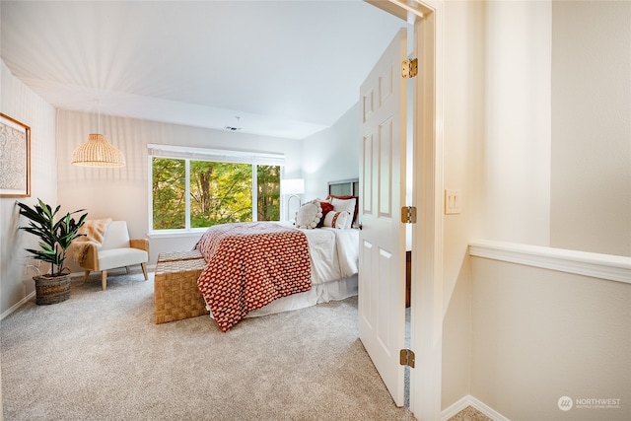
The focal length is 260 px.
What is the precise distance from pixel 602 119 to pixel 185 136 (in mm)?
4954

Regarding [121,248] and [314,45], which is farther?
[121,248]

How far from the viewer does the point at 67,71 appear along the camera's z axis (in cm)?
255

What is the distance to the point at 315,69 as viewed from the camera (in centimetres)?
264

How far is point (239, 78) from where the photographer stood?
2781 millimetres

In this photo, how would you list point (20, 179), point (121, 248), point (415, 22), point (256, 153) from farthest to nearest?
point (256, 153), point (121, 248), point (20, 179), point (415, 22)

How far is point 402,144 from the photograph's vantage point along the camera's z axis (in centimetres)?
132

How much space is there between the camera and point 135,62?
2416 mm

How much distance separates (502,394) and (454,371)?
23 cm

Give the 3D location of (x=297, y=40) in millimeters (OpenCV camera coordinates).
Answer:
(-153, -1425, 2168)

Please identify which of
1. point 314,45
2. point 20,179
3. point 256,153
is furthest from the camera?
point 256,153

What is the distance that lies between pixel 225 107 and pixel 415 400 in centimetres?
374

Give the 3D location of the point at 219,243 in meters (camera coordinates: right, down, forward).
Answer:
(-0.90, 0.30, 2.41)

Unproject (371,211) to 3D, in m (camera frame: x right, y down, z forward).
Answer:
(0.38, 0.01, 1.75)

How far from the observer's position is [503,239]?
1482 mm

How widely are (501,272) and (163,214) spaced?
4.73 m

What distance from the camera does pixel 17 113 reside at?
267cm

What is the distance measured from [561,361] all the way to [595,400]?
0.47ft

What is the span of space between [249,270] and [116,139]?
3.37 metres

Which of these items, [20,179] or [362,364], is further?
[20,179]

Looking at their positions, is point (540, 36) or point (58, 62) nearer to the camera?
point (540, 36)

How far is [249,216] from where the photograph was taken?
16.9 ft

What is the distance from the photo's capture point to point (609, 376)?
3.17ft
